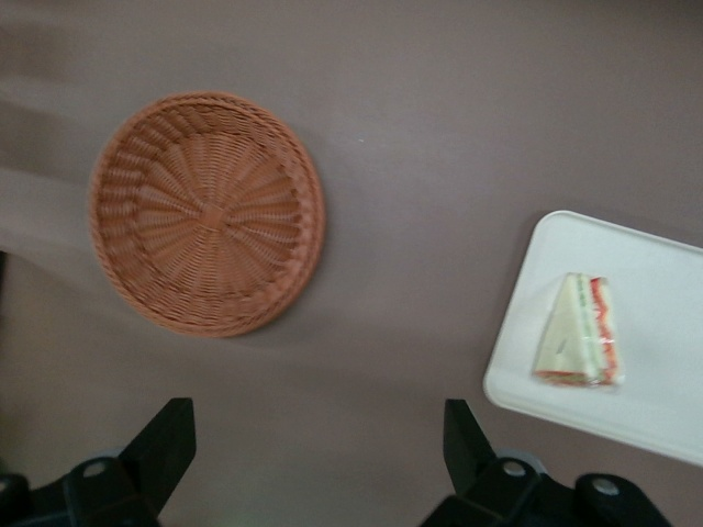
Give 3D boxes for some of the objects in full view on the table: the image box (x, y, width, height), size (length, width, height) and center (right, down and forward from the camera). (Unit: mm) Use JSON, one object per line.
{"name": "brown wicker basket", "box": [89, 92, 236, 245], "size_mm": [283, 280, 57], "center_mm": [-175, -57, 537]}

